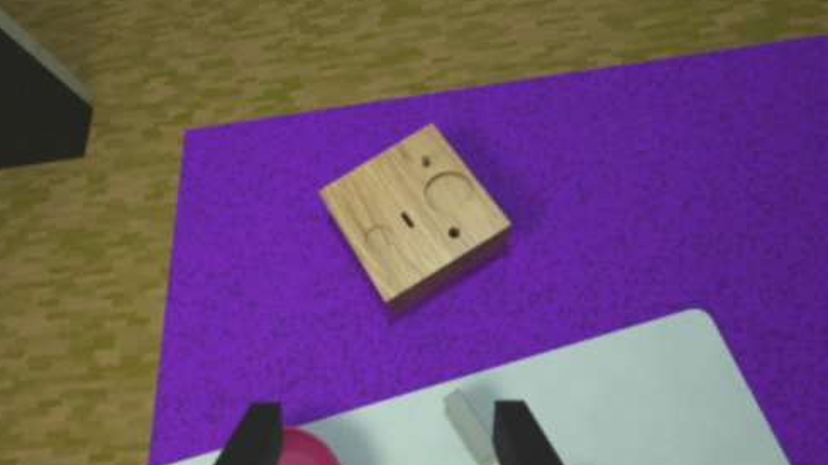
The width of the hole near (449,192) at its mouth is 46 mm.
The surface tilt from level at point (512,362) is 2 degrees.
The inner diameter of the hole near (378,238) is 26 mm.
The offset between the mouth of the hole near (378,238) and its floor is 3 mm.
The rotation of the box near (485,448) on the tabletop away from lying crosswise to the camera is 57 degrees.
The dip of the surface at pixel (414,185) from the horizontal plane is 0 degrees.
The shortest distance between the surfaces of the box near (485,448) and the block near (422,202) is 92 mm.
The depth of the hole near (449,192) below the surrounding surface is 7 mm.
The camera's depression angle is 66 degrees.
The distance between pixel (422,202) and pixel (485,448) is 218 mm.
